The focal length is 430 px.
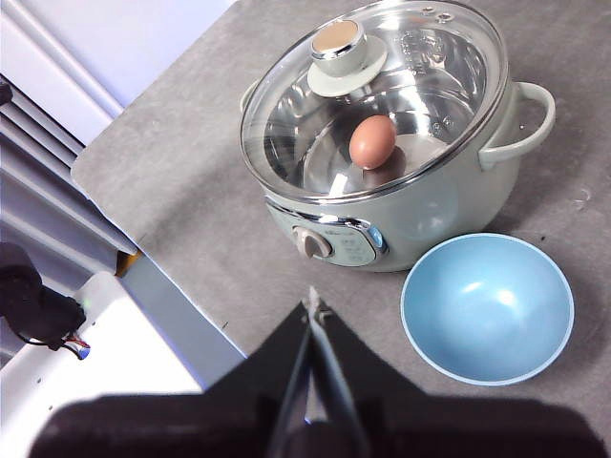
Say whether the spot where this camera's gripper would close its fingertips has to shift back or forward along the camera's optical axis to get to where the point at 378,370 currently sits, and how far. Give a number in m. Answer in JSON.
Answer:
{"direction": "back", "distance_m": 0.045}

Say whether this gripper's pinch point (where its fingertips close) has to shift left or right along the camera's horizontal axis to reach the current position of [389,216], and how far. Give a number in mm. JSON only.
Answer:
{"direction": "right", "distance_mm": 58}

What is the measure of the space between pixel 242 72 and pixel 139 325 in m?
0.447

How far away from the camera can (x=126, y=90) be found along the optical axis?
54.33 inches

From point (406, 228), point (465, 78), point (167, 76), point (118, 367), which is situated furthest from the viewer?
point (167, 76)

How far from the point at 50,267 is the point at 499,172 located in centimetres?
158.3

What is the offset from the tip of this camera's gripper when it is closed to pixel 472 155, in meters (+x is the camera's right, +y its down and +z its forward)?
(0.115, -0.078, 0.178)

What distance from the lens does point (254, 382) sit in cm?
8.3

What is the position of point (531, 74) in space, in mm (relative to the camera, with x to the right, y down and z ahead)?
(244, -172, 486)

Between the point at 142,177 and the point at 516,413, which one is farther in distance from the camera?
the point at 142,177

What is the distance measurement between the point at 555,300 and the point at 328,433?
28.5cm

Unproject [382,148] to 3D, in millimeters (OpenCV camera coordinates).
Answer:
(66, -76, 413)

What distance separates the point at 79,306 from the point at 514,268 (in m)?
0.525

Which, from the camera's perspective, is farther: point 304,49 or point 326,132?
point 326,132

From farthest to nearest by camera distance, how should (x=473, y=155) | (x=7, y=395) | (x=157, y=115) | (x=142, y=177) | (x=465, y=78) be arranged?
(x=157, y=115) > (x=142, y=177) > (x=7, y=395) > (x=465, y=78) > (x=473, y=155)

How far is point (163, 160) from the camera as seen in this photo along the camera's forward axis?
696 mm

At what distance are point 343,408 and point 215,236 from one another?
49.3 cm

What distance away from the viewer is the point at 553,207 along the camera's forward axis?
1.300 ft

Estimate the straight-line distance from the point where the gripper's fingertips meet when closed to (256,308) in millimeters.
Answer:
349

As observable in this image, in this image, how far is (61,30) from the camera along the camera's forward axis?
120.6 centimetres

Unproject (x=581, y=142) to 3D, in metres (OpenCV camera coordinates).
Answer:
(0.260, -0.082, 0.419)

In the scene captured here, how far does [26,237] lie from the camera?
1428 millimetres

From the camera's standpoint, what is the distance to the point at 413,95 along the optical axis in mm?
443

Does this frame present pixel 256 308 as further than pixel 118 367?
No

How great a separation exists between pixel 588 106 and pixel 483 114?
0.205m

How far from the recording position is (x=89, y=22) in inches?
47.58

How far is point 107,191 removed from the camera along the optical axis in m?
0.712
